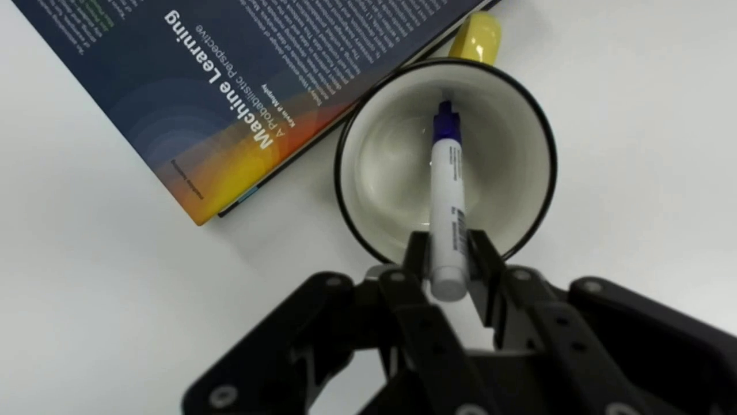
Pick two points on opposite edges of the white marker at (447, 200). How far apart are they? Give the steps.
Actual size ~ 1.4 cm
Endpoints: (430, 201), (465, 200)
Size in the image = sqrt((465 - 430)**2 + (201 - 200)**2) = 35 px
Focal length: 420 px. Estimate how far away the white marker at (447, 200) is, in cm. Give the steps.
Depth = focal length * actual size / size in the image = 420 * 1.4 / 35 = 16.8 cm
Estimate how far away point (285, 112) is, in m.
0.22
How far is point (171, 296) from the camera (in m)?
0.28
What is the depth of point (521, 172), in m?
0.20
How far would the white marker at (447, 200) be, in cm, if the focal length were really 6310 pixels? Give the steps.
Depth = focal length * actual size / size in the image = 6310 * 1.4 / 35 = 252.4 cm
